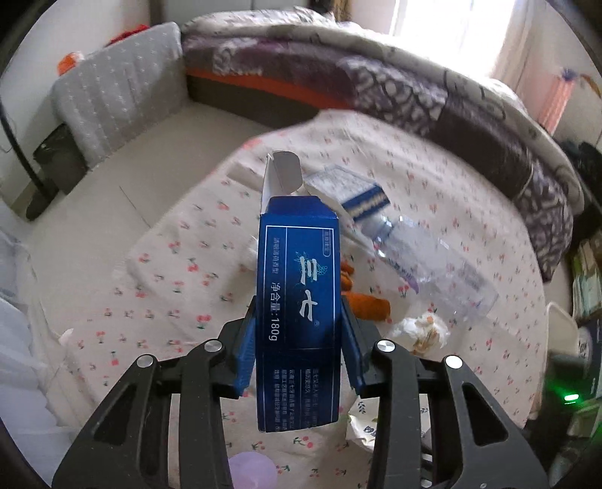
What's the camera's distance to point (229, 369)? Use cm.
7.1

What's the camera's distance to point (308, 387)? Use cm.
9.4

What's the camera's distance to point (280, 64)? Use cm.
55.8

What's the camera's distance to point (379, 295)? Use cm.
24.0

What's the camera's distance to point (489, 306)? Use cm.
23.3

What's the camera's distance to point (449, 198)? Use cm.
31.8

